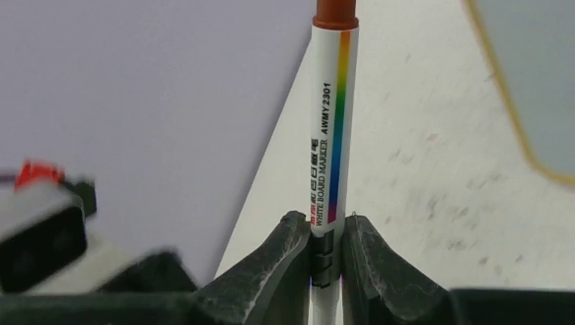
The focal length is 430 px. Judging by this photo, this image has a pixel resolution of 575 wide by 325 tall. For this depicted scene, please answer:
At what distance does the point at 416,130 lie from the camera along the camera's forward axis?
20.17 inches

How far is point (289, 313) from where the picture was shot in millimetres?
77

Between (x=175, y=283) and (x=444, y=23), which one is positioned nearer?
(x=175, y=283)

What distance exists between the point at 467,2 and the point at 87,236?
278 mm

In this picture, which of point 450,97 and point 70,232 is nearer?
point 70,232

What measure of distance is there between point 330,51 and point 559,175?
312 mm

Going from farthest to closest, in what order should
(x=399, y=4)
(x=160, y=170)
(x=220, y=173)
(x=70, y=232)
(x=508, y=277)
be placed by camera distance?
1. (x=220, y=173)
2. (x=160, y=170)
3. (x=399, y=4)
4. (x=508, y=277)
5. (x=70, y=232)

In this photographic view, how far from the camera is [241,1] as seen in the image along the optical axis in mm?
812

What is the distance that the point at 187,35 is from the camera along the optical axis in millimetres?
763

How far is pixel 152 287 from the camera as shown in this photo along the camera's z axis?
0.731 feet

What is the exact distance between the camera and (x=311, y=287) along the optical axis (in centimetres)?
12.8

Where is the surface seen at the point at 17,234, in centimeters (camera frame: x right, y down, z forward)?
(-11.5, 3.1, 19.5)

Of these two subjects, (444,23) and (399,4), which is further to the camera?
(399,4)

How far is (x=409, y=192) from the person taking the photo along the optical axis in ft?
1.57

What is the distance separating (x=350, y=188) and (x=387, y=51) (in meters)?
0.22

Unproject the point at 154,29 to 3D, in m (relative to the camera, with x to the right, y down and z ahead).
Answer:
(-0.216, -0.220, 0.735)

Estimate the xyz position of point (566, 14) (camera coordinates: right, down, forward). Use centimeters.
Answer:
(16.5, -8.8, 23.6)

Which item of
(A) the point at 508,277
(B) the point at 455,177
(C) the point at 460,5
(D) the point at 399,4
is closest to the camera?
(A) the point at 508,277

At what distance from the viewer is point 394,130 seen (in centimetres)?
54.7

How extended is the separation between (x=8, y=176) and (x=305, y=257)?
65.7 centimetres

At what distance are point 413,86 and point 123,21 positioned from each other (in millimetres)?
468

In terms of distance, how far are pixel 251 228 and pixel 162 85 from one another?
28.3 cm

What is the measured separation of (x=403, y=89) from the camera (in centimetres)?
56.5
